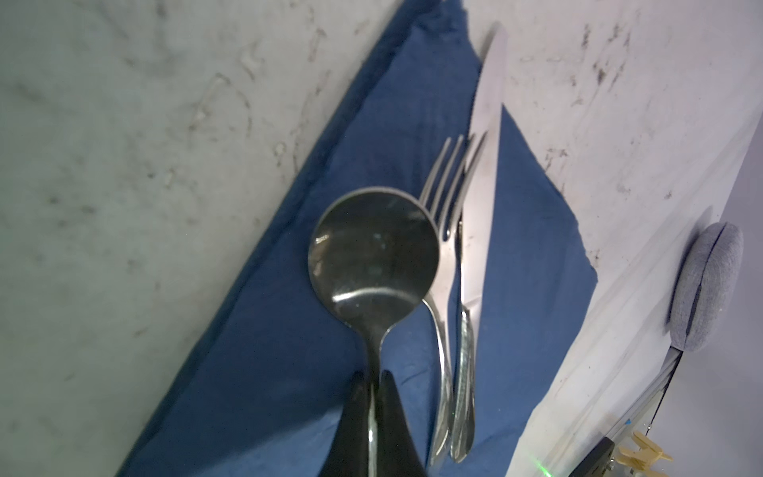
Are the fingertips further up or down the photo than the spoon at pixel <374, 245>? down
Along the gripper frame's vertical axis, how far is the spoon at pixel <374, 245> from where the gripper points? 2.0 in up
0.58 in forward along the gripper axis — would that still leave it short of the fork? yes
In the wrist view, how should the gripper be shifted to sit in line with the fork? 1.0 in right, 2.1 in up
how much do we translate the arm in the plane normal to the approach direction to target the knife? 1.6 in right, 3.4 in up
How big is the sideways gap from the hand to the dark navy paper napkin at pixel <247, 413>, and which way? 1.5 in left
